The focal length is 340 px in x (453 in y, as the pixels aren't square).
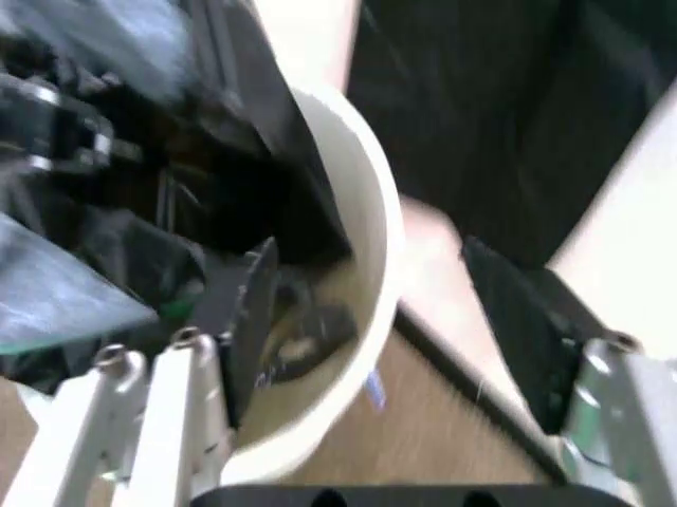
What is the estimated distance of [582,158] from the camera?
0.296 meters

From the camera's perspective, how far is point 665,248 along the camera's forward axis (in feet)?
1.086

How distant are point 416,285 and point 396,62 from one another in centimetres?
26.4

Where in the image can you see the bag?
(85,263)

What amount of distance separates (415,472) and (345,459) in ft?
0.302

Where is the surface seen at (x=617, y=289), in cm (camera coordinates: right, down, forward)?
(31.6, 2.8, 37.5)

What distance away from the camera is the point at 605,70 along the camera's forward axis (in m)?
0.258

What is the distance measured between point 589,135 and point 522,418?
31.6cm

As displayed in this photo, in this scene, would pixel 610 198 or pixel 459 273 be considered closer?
pixel 610 198

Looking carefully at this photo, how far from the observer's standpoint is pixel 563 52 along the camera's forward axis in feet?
0.894

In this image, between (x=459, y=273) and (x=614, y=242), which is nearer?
(x=614, y=242)

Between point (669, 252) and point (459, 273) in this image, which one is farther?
point (459, 273)

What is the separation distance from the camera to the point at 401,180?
46.9 centimetres

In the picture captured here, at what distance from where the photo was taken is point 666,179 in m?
0.306

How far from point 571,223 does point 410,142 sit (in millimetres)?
188

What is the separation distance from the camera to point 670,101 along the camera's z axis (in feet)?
0.927

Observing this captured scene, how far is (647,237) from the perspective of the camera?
33.4cm

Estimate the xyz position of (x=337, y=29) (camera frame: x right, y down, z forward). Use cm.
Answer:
(0.6, -21.8, 43.6)
